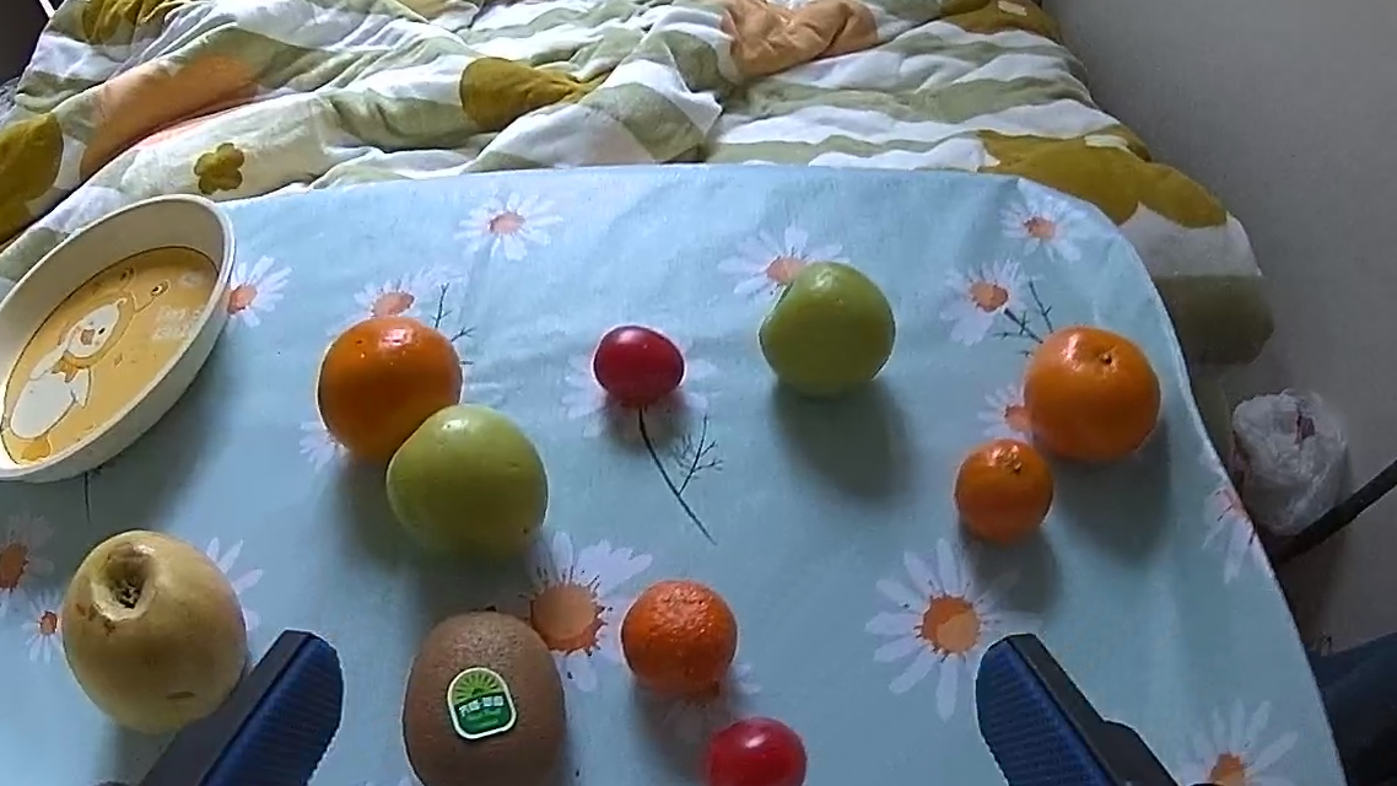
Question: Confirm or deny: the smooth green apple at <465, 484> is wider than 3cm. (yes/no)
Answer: yes

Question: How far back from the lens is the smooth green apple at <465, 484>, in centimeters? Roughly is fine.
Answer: ~24cm

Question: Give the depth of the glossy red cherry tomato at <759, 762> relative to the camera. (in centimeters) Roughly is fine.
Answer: ~20cm

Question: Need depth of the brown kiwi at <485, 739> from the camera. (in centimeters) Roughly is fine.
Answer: ~20cm

